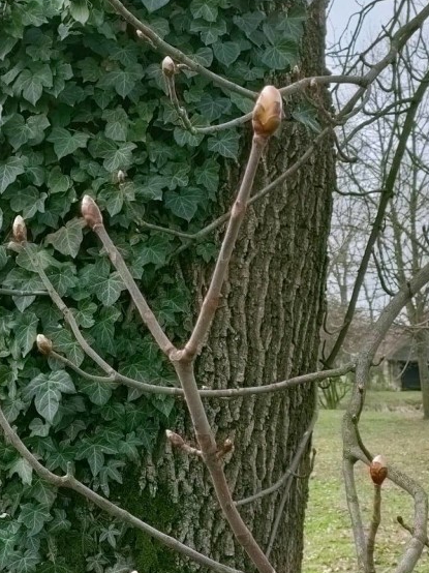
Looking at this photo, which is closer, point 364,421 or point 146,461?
point 146,461

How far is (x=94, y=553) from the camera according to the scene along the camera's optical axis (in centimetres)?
239

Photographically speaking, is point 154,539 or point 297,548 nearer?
point 154,539

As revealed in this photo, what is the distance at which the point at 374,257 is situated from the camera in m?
3.38

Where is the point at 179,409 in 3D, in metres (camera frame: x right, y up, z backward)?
(-0.09, -0.33, -2.43)

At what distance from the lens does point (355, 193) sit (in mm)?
3417

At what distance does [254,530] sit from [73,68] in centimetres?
139

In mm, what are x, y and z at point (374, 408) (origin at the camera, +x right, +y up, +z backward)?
(3676, -2808, -21463)

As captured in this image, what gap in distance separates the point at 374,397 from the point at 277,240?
2085cm

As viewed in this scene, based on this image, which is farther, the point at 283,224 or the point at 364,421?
the point at 364,421

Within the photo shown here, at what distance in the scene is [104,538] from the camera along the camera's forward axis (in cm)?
238

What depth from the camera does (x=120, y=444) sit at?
2.37 metres

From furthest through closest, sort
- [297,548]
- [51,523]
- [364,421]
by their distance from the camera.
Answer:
[364,421]
[297,548]
[51,523]

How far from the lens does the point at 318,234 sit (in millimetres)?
2827

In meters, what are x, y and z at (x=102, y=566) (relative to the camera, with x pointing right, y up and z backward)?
(-0.29, -0.74, -2.38)

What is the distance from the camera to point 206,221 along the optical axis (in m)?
2.53

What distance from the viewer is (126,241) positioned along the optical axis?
2424mm

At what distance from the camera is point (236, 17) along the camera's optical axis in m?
2.52

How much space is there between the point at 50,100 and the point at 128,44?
0.26 meters

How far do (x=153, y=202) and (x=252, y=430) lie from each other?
708 mm

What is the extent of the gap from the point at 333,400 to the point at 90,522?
52.4ft

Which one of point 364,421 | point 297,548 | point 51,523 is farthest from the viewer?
point 364,421

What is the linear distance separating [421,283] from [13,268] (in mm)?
1122
